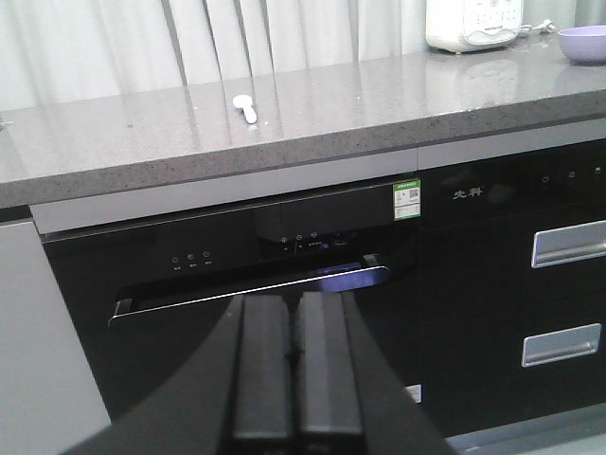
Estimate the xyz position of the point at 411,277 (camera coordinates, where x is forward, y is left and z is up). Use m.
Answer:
(0.839, -0.213, -0.123)

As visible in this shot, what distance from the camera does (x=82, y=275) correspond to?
743mm

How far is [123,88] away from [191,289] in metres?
0.74

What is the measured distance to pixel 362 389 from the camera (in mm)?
79

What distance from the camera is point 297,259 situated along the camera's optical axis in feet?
2.60

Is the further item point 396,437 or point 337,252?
point 337,252

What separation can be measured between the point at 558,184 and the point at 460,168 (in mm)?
186

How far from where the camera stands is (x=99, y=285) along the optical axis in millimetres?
754

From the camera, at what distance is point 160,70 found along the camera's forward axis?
1256mm

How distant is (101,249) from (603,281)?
914mm

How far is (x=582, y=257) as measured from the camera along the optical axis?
874 mm

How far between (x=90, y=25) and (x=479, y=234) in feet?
3.50

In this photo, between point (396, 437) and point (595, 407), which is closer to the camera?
point (396, 437)

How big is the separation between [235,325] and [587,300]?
3.345 ft

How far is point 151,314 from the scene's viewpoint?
0.77m

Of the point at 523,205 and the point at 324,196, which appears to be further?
the point at 523,205

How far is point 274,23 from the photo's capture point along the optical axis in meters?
1.24

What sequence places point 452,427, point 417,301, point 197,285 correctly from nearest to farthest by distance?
point 197,285, point 417,301, point 452,427

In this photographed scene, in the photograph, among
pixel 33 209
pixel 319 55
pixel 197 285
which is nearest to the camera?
pixel 33 209

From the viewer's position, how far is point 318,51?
130.1cm

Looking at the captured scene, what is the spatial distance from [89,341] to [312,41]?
0.94 meters

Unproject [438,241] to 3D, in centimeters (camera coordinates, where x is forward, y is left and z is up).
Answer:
(81.9, -25.6, -5.7)

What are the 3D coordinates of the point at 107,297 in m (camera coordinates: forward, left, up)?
(0.764, 0.300, -0.144)
